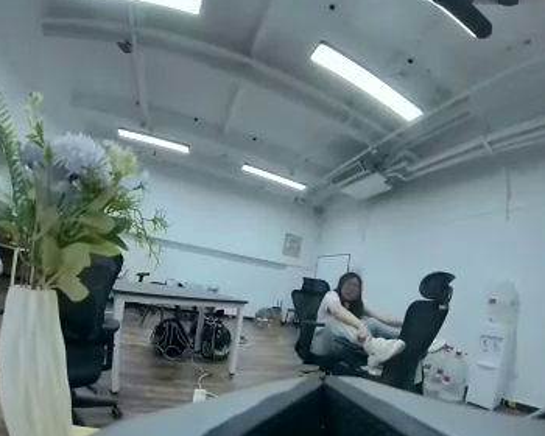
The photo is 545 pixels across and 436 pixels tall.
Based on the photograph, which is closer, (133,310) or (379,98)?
(379,98)

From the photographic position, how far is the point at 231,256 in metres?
5.08

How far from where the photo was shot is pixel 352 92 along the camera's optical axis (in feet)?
9.59

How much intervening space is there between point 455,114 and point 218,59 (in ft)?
9.70

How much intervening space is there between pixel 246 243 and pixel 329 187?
2.14 meters

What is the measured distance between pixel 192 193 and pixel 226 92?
90.36 inches

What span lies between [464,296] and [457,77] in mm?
2576

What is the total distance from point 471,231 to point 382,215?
166.6cm

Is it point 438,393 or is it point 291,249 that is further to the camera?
point 291,249

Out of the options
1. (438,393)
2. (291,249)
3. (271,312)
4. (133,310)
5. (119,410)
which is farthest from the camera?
(291,249)

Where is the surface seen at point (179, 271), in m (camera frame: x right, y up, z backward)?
(-1.928, -1.047, -4.717)

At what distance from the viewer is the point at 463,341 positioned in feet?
5.89

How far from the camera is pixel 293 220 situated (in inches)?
220.17

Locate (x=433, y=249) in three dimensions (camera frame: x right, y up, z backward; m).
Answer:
(2.114, -0.357, -2.626)

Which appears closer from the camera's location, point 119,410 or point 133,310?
point 119,410

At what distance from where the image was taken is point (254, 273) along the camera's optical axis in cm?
516.6

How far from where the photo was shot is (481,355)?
4.633 ft

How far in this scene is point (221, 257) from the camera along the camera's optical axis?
5021 millimetres

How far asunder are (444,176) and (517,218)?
125.5 centimetres

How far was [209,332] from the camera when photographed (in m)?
2.41

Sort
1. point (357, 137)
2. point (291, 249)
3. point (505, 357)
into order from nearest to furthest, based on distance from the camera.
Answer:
point (505, 357) → point (357, 137) → point (291, 249)

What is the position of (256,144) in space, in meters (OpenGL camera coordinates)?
(-0.306, 1.322, -4.275)

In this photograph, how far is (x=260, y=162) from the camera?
14.696 ft
